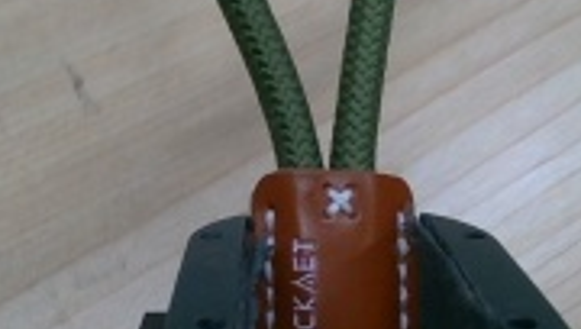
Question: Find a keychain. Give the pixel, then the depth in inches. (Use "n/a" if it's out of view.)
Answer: column 334, row 311, 3.8 inches

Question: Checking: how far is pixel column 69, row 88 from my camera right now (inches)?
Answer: Approximately 6.8 inches

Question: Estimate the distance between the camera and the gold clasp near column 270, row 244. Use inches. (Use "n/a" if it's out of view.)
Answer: n/a

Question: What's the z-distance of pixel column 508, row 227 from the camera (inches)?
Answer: Approximately 6.3 inches

